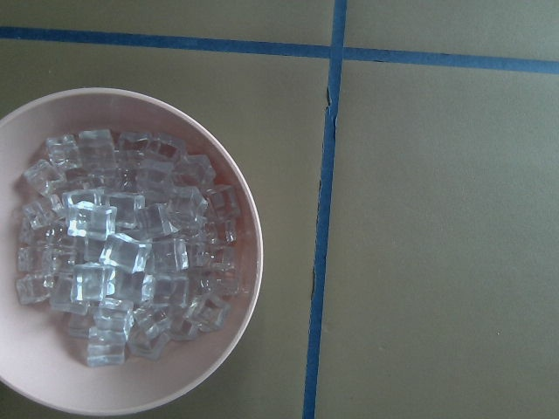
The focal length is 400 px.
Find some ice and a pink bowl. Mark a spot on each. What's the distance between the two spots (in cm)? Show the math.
Ice: pixel (90, 220), depth ≈ 27.8 cm
Pink bowl: pixel (41, 366), depth ≈ 27.4 cm
Difference across the image ≈ 10.4 cm
Depth difference = 27.8 − 27.4 = 0.4 cm
Distance = √(difference across the image² + depth difference²) = √(10.4² + 0.4²) = 10.4 cm
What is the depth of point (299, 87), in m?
0.335
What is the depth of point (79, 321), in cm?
29.9
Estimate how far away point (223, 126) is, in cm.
33.8
